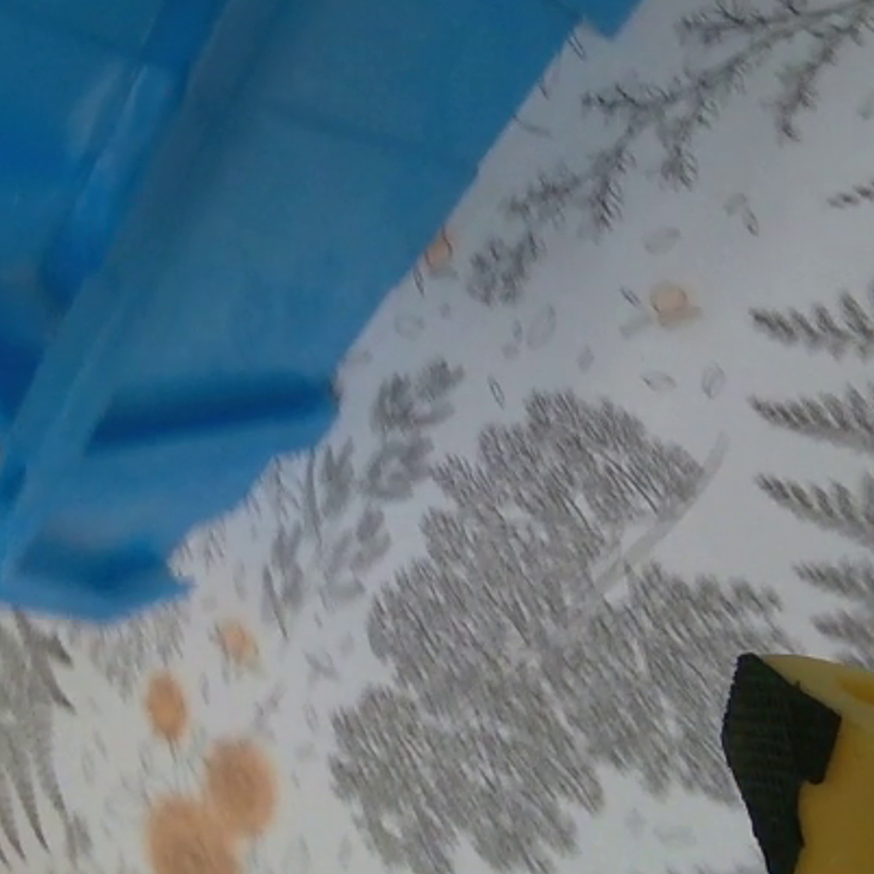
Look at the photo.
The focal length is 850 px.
### How far does the hand need to go straight ahead to be even with the blue bin located at (125, 120)?
235 millimetres or so.

### With depth held fixed, what translation aligns the gripper with the blue bin located at (125, 120)?
Move 73 millimetres to the left and 28 millimetres up to align with the blue bin located at (125, 120).

